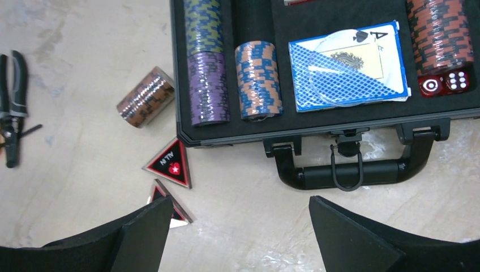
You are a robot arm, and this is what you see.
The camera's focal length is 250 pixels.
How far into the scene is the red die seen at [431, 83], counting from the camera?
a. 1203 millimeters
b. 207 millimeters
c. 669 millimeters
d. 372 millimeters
b
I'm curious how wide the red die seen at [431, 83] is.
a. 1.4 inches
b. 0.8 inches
b
